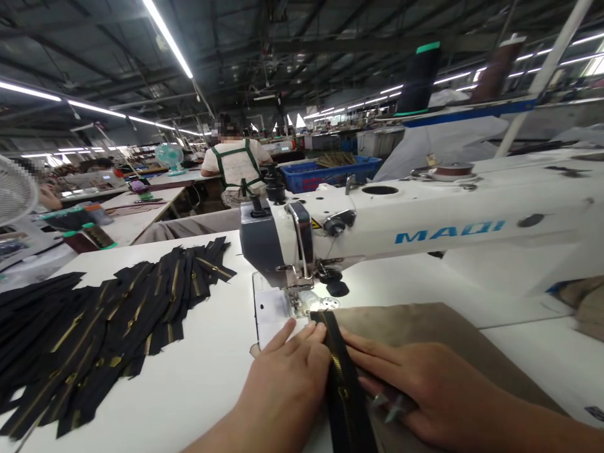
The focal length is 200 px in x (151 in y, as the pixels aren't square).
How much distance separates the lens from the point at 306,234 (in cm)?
14.4

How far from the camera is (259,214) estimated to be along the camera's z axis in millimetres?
172

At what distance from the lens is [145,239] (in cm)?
66.6

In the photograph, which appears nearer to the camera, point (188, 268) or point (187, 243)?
point (188, 268)

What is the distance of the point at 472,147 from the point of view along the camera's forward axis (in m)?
0.840

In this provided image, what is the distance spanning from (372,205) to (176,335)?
34.3 centimetres

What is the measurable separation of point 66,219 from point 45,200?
3.953 feet

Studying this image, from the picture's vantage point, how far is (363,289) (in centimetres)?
34.2

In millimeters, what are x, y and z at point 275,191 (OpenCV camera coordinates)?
(-26, -45, 192)

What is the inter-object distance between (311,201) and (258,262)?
0.092 m

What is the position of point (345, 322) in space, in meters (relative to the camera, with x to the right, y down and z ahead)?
(0.056, 0.169, 0.277)

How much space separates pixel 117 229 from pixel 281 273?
39.31 inches

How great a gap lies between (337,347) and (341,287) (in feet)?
0.398

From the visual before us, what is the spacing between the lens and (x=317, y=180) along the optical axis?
4.918 feet

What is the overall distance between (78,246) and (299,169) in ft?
5.332

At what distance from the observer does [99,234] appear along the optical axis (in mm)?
573

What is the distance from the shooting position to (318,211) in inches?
6.93

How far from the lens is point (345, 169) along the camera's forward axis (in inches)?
60.49

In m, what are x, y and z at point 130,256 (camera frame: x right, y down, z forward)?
(-0.452, 0.106, 0.443)
